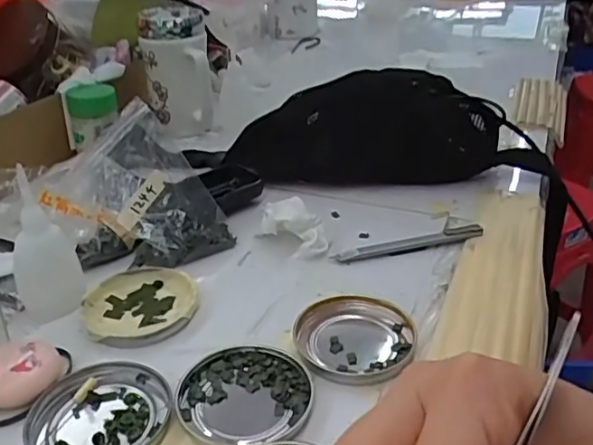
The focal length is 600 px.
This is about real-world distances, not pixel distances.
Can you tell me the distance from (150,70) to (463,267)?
43.1cm

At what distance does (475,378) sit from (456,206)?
0.421 m

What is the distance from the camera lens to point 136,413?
0.350 meters

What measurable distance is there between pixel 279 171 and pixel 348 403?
0.306m

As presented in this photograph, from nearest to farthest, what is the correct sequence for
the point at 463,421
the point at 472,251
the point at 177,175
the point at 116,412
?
the point at 463,421
the point at 116,412
the point at 472,251
the point at 177,175

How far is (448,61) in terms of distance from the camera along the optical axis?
104.2 centimetres

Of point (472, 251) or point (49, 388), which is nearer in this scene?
point (49, 388)

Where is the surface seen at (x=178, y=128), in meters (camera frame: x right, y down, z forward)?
(-0.141, -0.112, 0.715)

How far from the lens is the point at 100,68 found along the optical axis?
681 millimetres

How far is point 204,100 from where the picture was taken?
0.688 m

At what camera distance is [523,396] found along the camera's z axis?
0.505ft

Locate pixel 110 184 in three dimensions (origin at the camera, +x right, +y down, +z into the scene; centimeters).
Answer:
(-15.7, -3.2, 50.5)

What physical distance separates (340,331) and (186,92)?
1.259 ft

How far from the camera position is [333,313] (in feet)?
1.384

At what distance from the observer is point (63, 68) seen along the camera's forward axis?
645mm

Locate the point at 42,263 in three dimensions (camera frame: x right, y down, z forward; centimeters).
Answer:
(-17.9, 2.9, 42.0)

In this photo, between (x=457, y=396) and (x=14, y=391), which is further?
(x=14, y=391)

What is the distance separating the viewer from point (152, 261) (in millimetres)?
476

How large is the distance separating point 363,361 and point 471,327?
8.2 centimetres

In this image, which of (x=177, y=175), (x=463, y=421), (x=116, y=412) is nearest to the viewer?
(x=463, y=421)

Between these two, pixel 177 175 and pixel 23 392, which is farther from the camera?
pixel 177 175

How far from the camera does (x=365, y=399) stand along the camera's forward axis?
14.12 inches

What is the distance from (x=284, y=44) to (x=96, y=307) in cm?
83.9
